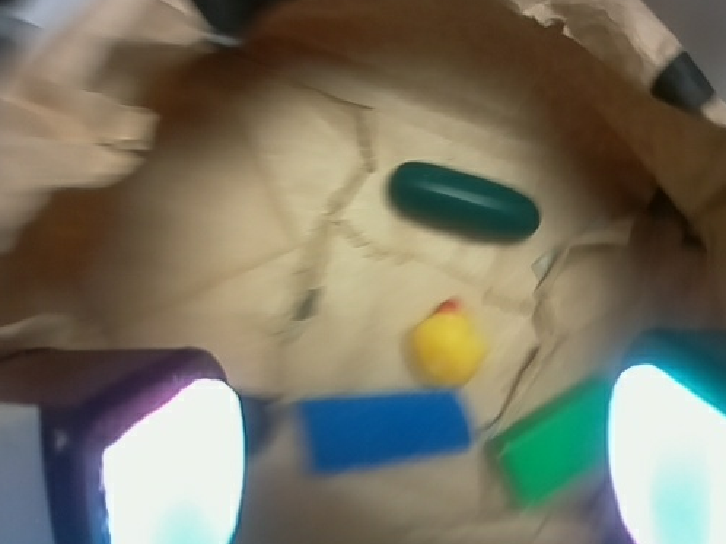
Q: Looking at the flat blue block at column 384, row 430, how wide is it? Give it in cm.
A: Something like 2.9 centimeters.
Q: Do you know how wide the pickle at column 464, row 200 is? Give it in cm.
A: Just about 2.8 centimeters.
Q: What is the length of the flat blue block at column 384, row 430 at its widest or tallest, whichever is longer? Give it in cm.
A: around 6.9 centimeters
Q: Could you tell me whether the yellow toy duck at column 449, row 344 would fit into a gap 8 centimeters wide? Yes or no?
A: Yes.
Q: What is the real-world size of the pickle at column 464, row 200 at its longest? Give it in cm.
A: Looks like 7.4 centimeters.
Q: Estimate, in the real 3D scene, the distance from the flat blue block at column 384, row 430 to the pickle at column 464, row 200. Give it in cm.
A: About 10.7 centimeters apart.
